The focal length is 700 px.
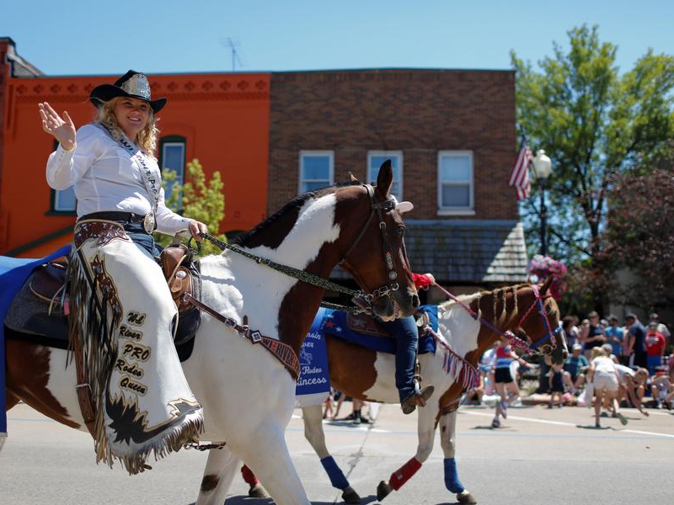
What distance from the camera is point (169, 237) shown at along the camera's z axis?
1762cm

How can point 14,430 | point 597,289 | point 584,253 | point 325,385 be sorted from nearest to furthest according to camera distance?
point 325,385 → point 14,430 → point 597,289 → point 584,253

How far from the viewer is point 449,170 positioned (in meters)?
19.9

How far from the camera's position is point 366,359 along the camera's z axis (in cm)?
707

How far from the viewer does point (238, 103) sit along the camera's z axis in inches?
799

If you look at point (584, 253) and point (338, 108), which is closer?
point (338, 108)

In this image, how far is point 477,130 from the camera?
1980 cm

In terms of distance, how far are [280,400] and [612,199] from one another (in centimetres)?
2421

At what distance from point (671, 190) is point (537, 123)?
470 inches

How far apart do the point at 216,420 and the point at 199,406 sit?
0.47m

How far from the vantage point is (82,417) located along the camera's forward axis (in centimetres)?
379

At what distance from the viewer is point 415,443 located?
1042cm

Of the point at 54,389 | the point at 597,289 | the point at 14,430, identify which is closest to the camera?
the point at 54,389

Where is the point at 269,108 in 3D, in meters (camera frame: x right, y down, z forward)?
(-1.96, -4.15, 20.15)

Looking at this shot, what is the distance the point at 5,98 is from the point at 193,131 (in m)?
5.77

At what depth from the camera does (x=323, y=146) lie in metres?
19.9

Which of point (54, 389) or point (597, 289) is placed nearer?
point (54, 389)

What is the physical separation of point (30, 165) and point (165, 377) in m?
19.0

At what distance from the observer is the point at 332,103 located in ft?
65.7

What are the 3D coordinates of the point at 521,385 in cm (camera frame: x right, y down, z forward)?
(532, 386, 2028)

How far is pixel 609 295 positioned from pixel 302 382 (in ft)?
68.5

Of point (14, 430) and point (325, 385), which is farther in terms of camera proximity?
point (14, 430)

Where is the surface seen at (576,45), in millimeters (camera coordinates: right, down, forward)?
(11199, -9707, 32808)
